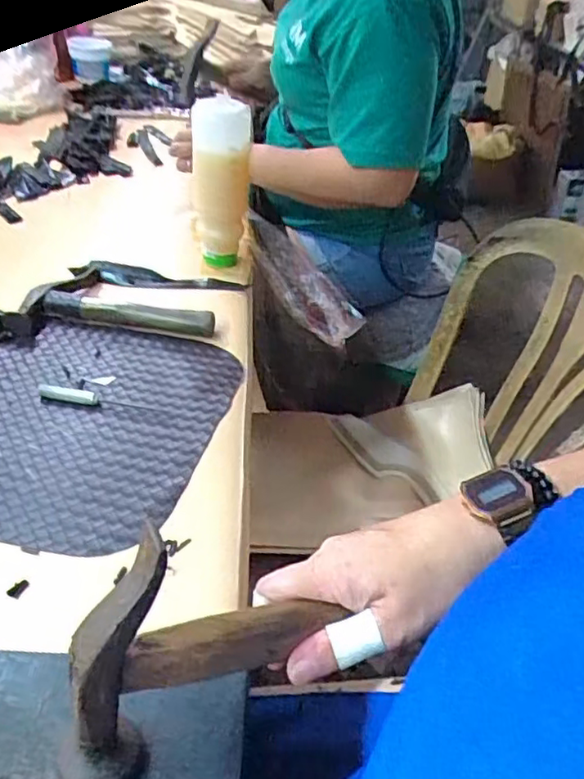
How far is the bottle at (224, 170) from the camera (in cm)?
70.8
